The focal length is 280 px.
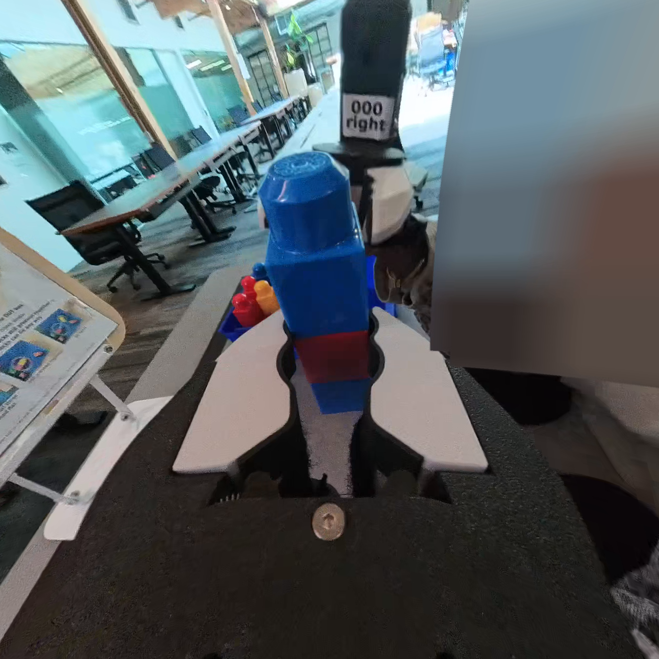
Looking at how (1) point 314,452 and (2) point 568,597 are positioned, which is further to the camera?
(1) point 314,452

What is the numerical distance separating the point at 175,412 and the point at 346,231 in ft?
0.234

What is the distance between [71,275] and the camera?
4.046 meters

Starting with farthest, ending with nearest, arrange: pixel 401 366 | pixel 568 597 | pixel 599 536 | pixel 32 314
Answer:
pixel 32 314 > pixel 599 536 > pixel 401 366 > pixel 568 597

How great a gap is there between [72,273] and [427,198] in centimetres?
494.2

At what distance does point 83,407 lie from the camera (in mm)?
1754

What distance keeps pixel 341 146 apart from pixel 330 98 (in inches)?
169.91

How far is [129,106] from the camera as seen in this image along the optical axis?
3542 mm

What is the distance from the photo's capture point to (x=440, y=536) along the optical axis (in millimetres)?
48

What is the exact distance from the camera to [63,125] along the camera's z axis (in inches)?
156.01

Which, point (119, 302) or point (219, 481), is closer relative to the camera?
point (219, 481)

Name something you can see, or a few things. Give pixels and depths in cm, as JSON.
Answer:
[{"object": "picture board", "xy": [46, 338], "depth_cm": 37.1}, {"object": "red block", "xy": [333, 355], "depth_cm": 11.7}, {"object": "blue bin", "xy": [231, 326], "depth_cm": 51.2}]

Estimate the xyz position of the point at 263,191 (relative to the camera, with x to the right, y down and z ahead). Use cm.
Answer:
(-1.8, -3.8, 7.7)

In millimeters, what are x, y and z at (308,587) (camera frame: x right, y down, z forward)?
(-3, 40, 42)

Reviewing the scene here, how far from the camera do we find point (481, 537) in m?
0.047

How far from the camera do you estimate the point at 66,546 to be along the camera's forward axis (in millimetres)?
386

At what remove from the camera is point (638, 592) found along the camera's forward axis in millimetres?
182
